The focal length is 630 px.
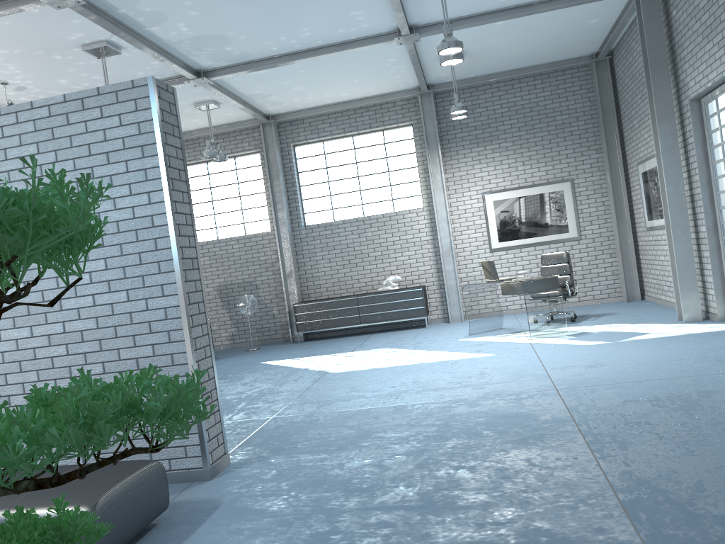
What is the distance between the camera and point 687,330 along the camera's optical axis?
22.1 feet

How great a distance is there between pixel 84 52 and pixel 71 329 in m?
4.25

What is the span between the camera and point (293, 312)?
11.1 meters

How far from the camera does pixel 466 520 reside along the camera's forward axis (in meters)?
2.76

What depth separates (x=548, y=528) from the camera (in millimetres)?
2584

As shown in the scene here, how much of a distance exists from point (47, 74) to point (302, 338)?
18.5 feet

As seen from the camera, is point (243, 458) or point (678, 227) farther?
point (678, 227)

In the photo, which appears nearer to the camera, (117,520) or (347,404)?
(117,520)

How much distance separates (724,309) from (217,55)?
664 centimetres

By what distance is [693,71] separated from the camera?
671 centimetres

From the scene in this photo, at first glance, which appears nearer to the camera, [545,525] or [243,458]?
[545,525]

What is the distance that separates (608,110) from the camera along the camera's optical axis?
395 inches

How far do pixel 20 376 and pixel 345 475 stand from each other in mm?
2228

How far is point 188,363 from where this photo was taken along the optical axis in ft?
12.6

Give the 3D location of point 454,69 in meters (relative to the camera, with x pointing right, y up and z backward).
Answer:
(1.33, 2.93, -9.08)

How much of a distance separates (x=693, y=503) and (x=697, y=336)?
417 centimetres

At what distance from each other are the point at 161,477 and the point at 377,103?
8.73 m

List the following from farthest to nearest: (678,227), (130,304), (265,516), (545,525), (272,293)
(272,293), (678,227), (130,304), (265,516), (545,525)

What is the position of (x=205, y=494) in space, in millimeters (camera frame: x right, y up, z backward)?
(-899, -1276, -3598)

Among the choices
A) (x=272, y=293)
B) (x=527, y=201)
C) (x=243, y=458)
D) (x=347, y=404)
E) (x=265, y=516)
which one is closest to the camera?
(x=265, y=516)

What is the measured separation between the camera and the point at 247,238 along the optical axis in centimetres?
1143

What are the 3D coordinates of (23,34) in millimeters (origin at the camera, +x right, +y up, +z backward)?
(-3471, 2433, -6432)

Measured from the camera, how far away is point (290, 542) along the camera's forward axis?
9.18ft
